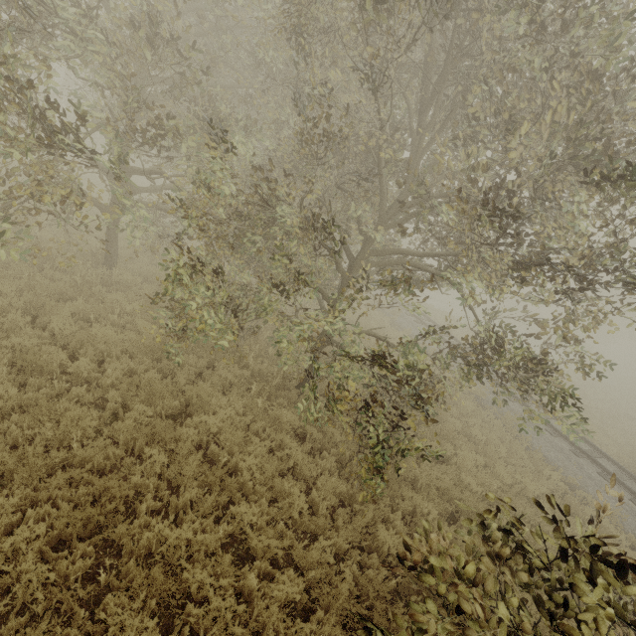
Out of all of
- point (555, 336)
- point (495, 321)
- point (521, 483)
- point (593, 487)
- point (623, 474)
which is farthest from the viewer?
point (555, 336)

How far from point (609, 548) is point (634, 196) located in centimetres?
428

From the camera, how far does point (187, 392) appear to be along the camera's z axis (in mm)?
6707

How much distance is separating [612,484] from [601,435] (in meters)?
16.6

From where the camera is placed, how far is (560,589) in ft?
10.4

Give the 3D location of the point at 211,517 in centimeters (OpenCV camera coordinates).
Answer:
(-170, 318, 507)

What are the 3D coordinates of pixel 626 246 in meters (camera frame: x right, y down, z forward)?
(3.85, -0.89, 3.97)

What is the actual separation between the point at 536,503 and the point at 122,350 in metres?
8.22

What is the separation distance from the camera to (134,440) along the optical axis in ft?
19.0

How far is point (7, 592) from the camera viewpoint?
12.0 ft

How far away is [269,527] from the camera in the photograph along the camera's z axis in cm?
554

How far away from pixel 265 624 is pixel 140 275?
10.9 m

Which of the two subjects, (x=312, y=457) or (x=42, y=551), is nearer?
(x=42, y=551)

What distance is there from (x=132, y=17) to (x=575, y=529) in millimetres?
16213

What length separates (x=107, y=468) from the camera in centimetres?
514

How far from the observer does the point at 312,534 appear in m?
5.75

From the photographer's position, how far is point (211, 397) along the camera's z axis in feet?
24.0

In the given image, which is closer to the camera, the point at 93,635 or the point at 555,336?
the point at 93,635

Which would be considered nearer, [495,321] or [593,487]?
[593,487]

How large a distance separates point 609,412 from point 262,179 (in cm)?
2671

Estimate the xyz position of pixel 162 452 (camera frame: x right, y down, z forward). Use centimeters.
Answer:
(-260, 225, 532)

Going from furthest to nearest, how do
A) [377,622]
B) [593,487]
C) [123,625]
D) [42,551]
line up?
[593,487]
[377,622]
[42,551]
[123,625]

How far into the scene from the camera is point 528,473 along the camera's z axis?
31.1ft
